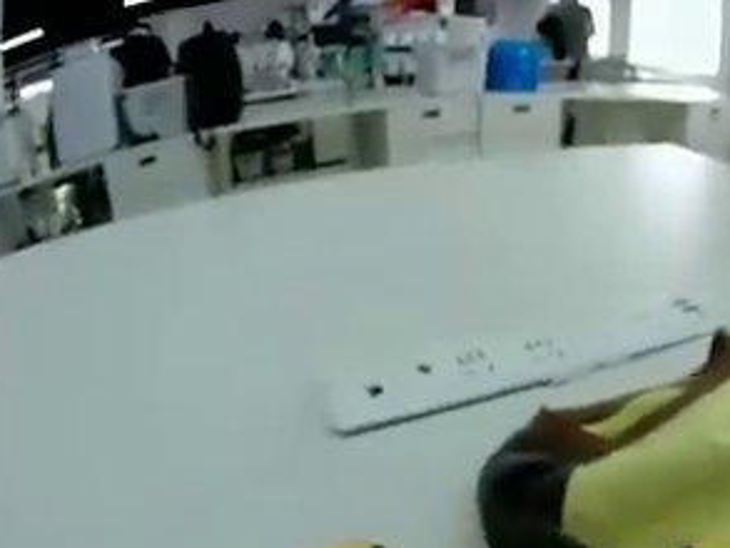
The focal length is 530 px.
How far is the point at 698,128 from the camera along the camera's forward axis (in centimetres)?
237.3

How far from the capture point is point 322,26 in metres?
5.62

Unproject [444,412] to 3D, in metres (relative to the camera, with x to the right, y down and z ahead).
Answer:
(0.042, 0.075, 0.278)

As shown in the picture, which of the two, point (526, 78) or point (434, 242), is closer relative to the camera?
point (434, 242)

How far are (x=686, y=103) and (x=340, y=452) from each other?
2.81 meters

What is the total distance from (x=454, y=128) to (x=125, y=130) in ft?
4.63

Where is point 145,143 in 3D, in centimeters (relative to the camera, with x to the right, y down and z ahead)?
(-93.4, -53.7, 201.6)

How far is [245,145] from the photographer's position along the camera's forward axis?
4519 millimetres

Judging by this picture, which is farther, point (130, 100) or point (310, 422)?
point (130, 100)

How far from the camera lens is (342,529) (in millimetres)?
213

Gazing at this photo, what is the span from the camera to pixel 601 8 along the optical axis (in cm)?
527.1

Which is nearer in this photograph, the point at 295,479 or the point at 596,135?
the point at 295,479

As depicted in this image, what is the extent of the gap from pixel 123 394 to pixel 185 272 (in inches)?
8.40

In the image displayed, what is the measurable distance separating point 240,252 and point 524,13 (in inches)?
248.35

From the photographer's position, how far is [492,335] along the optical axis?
0.34 metres

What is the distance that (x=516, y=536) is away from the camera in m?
0.17

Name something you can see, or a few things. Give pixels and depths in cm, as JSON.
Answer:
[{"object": "white table", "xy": [80, 462], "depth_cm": 28.0}, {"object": "long white power strip", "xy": [516, 359], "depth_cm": 31.0}]

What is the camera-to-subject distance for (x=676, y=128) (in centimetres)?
240.3
